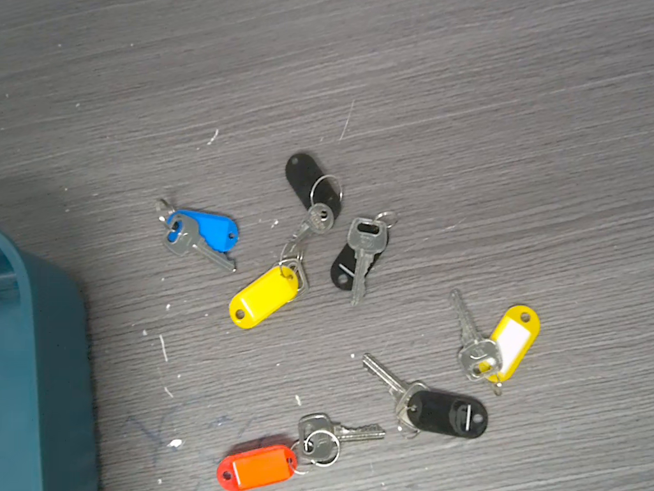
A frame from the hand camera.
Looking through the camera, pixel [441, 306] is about 27 cm away.
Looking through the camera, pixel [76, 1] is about 35 cm away.
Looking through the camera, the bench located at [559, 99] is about 29 cm away.
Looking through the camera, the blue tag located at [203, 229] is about 30 cm away.
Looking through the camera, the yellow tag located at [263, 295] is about 27 cm away.
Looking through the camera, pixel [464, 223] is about 28 cm away.
